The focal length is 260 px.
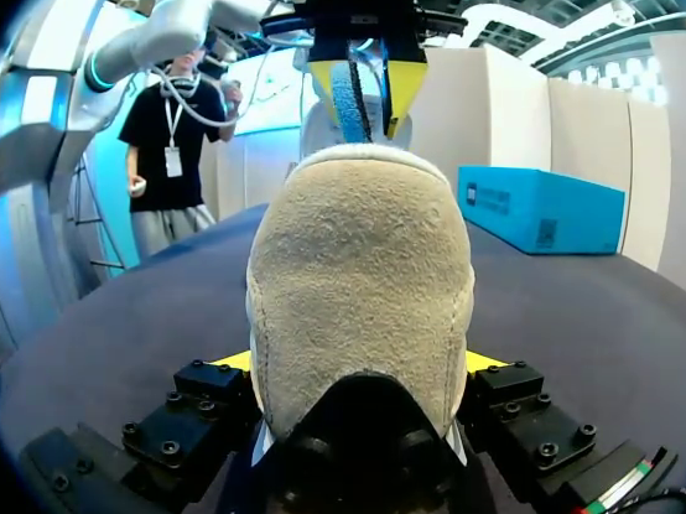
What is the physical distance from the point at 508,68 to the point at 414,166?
2.077 meters

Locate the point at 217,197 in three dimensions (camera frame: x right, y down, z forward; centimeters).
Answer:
(-109.3, -50.7, 203.3)

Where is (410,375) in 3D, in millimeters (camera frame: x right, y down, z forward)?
(19, 34, 67)

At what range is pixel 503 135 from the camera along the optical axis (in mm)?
1376

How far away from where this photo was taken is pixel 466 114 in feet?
4.668

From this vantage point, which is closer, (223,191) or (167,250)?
(167,250)

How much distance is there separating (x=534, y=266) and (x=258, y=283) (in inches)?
14.69

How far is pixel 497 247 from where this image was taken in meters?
0.392

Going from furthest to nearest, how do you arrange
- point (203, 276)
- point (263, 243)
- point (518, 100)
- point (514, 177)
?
point (518, 100), point (514, 177), point (203, 276), point (263, 243)

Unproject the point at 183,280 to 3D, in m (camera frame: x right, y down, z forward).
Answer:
(-0.200, 0.030, 0.283)

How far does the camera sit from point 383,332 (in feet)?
0.229

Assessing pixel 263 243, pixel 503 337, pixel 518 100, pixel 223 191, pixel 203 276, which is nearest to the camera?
pixel 263 243

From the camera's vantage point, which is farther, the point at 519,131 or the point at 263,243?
the point at 519,131

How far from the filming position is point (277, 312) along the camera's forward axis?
7.5cm

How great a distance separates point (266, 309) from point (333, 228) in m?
0.032

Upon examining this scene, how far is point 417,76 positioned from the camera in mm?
101

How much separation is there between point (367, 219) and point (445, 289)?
31 millimetres

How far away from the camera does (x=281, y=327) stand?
0.241 ft

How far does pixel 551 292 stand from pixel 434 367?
10.36 inches

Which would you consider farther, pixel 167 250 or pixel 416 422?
pixel 167 250

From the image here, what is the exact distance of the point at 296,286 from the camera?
7.4 cm

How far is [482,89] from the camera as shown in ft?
4.209

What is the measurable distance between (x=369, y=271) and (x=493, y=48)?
2.067 m
